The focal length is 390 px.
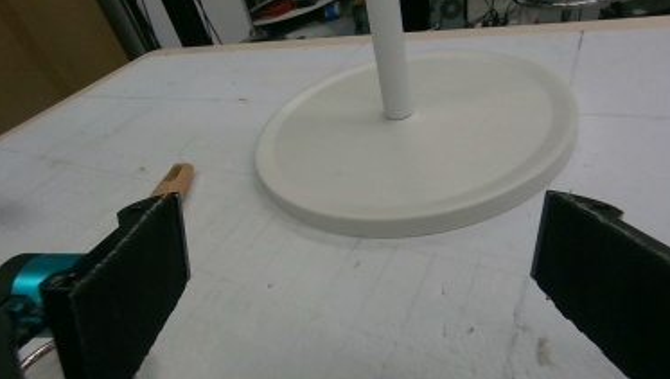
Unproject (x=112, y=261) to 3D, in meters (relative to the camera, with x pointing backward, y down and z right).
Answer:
(-0.064, 0.012, -0.038)

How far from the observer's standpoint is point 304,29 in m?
2.721

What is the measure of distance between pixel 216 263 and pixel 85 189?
0.182m

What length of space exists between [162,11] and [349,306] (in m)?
1.528

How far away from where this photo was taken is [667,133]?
0.698 ft

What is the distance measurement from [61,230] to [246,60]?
295mm

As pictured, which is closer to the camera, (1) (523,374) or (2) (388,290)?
(1) (523,374)

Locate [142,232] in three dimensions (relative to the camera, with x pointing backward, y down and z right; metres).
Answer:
(-0.075, 0.008, -0.038)

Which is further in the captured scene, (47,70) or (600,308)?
(47,70)

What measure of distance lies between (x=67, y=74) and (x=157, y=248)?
6.901 feet

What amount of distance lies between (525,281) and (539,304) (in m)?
0.012

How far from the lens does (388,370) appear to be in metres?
0.148

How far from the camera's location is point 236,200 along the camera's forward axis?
25.5 centimetres

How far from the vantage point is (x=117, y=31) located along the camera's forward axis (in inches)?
74.86

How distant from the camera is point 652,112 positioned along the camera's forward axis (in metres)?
0.229

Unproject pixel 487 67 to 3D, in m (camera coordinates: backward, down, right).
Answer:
(-0.291, -0.089, 0.111)

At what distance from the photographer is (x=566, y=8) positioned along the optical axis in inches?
40.74

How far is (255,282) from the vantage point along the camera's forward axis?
19.6 cm

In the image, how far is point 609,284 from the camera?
7.4cm

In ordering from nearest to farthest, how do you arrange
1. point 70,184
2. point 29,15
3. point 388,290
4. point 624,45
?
point 388,290 → point 624,45 → point 70,184 → point 29,15

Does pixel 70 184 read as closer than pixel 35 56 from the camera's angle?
Yes

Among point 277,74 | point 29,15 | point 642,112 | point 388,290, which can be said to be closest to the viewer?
point 388,290

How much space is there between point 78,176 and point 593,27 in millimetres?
460
